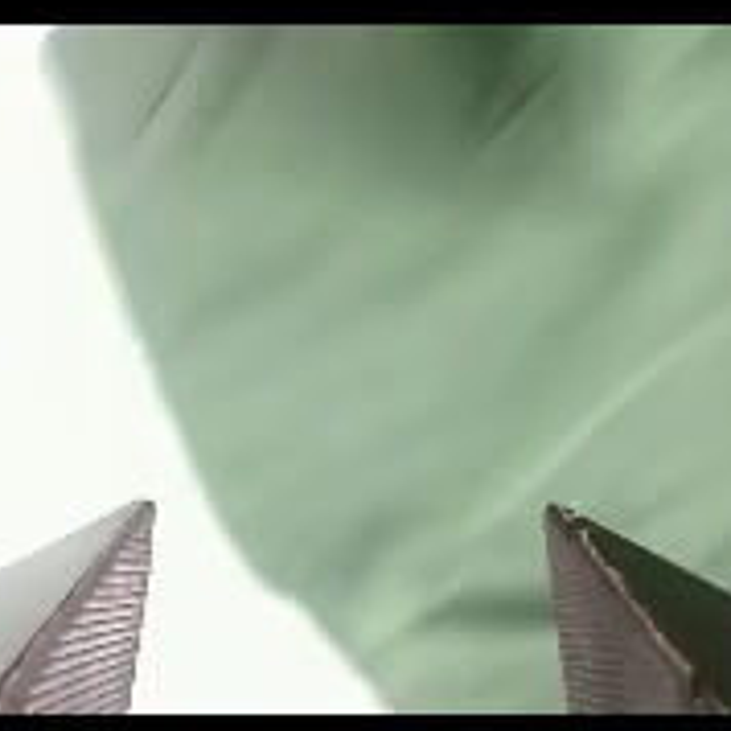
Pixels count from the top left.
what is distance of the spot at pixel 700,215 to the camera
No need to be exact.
0.25 meters
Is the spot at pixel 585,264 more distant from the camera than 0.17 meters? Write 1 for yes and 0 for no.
1
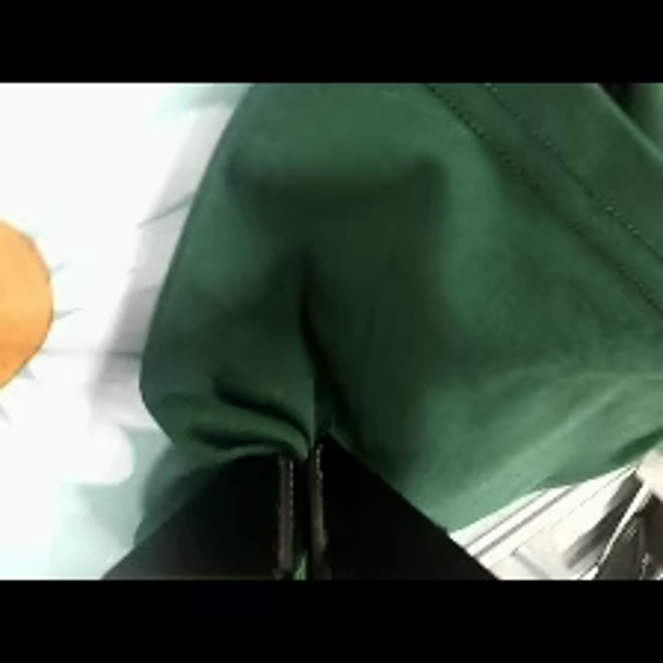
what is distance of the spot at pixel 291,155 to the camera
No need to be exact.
0.15 meters
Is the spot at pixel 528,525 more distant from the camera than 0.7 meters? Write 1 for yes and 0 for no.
0
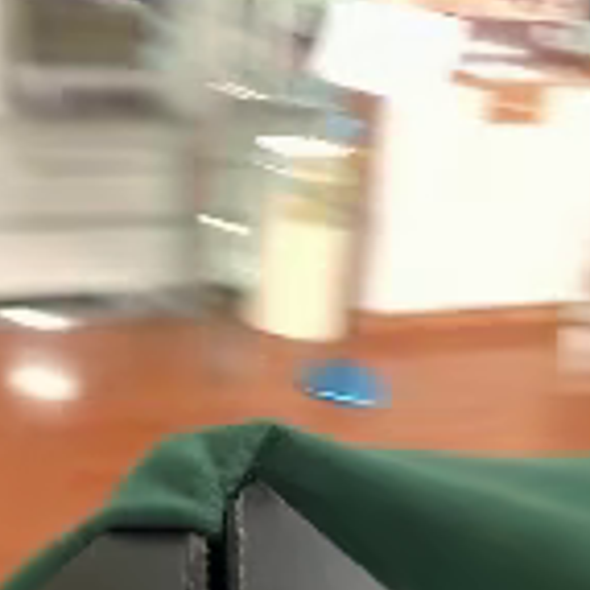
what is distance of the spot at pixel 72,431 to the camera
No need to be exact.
1.29 meters
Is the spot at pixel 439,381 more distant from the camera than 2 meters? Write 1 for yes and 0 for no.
0
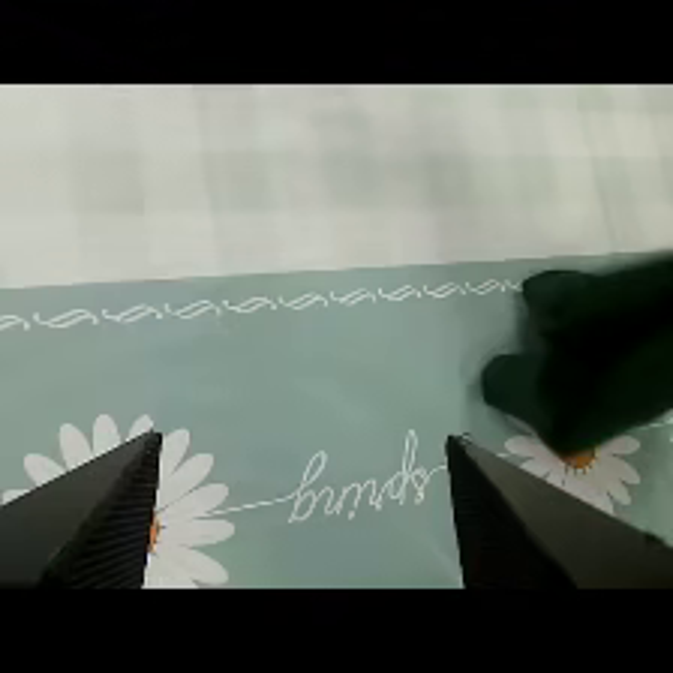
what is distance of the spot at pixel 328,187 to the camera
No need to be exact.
0.46 meters
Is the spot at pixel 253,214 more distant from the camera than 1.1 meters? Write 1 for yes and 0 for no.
0
